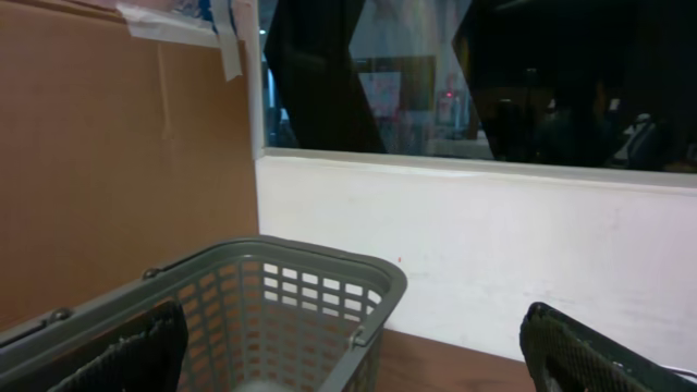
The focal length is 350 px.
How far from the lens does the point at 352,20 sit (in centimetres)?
69.0

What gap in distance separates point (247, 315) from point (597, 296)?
584 mm

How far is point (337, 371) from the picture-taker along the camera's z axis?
282 mm

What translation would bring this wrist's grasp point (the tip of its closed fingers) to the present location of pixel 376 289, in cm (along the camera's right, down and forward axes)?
(3.3, 8.4, 35.4)

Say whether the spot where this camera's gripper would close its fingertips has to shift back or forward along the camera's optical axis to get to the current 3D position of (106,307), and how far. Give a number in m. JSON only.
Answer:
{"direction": "forward", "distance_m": 0.260}

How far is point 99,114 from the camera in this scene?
480mm

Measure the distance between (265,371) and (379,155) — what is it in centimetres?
44.6

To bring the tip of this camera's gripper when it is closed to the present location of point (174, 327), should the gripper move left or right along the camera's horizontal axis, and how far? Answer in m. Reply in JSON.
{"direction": "left", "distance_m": 0.047}

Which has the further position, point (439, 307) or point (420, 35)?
point (439, 307)

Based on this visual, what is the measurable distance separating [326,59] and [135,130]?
1.264ft

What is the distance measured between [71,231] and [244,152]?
361 millimetres

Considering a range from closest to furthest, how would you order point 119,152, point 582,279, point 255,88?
1. point 119,152
2. point 582,279
3. point 255,88

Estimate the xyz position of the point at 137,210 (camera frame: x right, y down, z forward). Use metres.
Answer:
(-0.330, 0.022, 0.543)

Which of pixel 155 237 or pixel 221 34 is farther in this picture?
pixel 221 34

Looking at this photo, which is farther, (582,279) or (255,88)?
(255,88)

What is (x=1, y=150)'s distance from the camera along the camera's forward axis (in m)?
0.39

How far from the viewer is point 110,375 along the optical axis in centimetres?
7.0

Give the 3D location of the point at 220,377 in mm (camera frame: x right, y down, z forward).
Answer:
(-192, 266, 517)

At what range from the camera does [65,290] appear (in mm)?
459

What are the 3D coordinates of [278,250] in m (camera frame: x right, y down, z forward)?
(-0.107, 0.080, 0.519)

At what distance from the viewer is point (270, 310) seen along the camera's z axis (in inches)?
21.32

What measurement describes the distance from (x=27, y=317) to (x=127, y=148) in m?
0.25

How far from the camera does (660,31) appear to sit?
1.707 feet

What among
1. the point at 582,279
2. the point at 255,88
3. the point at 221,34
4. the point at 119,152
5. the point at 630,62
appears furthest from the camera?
the point at 255,88

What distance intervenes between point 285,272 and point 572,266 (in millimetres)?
484

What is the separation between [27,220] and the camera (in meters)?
0.41

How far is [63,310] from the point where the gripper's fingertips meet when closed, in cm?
36.7
